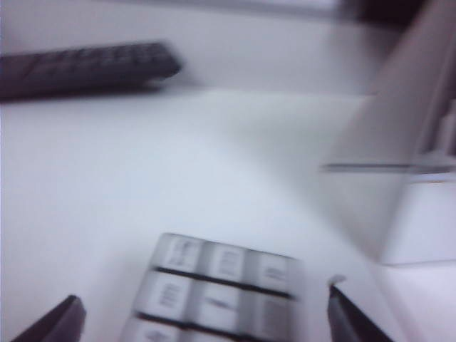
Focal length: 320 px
**Question:** how far forward must the claw go to be level with the black keyboard at <30, 74>
Answer in a sentence.
**Answer:** I'd say 10.0 inches.

**Question:** Relative to my fingertips, how far to the side is the black keyboard at <30, 74>? Tell me briefly.
**Answer:** Probably 7.5 inches left.

